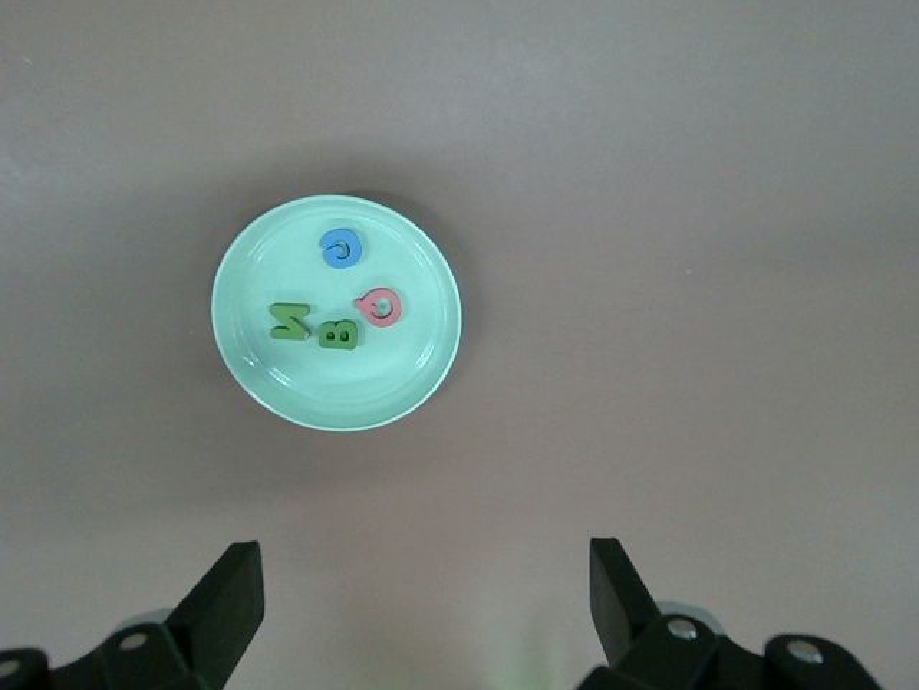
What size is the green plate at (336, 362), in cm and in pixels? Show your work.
True size ≈ 19.6 cm
Edges: (211, 313), (460, 313)
Size in pixels = 460 - 211 = 249 px
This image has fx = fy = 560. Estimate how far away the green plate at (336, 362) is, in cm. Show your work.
Distance = focal length * true size / size in pixels = 560 * 19.6 / 249 = 44.1 cm
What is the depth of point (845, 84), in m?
0.428
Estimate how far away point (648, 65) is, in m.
0.415
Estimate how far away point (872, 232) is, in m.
0.472
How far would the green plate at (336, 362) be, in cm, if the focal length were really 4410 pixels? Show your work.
Distance = focal length * true size / size in pixels = 4410 * 19.6 / 249 = 347.1 cm
